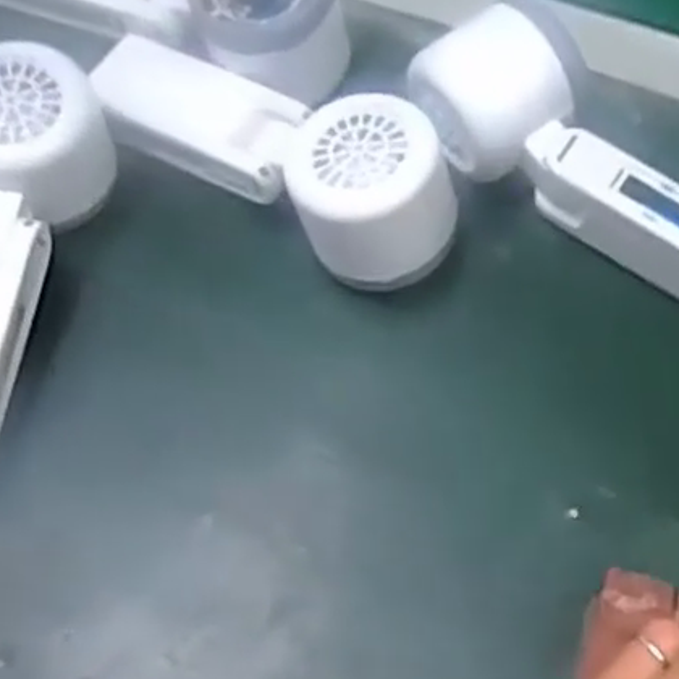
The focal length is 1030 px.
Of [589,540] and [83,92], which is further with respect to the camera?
[83,92]

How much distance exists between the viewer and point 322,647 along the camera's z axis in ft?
1.142

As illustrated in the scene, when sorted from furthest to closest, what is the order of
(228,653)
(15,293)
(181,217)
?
(181,217) > (15,293) > (228,653)

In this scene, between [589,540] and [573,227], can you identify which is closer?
[589,540]

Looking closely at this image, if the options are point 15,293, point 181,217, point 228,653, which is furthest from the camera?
point 181,217

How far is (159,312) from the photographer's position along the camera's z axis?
16.45 inches

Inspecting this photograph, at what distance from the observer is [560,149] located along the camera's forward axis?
1.264 feet

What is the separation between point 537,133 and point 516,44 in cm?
3.4

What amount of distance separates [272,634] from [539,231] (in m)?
0.186

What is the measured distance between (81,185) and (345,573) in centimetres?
18.2

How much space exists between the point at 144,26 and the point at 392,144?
5.38 inches

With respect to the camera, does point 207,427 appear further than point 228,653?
Yes

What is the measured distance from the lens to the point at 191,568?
0.365 metres

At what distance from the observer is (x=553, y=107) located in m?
0.394

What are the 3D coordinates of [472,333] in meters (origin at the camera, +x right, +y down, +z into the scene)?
(0.052, -0.002, 0.399)

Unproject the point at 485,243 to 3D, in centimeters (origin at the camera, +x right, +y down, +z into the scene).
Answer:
(5.9, -3.9, 41.5)

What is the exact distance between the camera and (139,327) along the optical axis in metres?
0.415

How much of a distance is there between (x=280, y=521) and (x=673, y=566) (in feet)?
0.460

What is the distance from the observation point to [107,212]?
43.8 centimetres

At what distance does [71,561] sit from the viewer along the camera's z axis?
373 millimetres

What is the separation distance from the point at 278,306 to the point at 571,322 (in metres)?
0.116

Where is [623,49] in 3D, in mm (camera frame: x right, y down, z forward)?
(126, -129, 452)

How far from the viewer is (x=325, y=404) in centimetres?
39.2
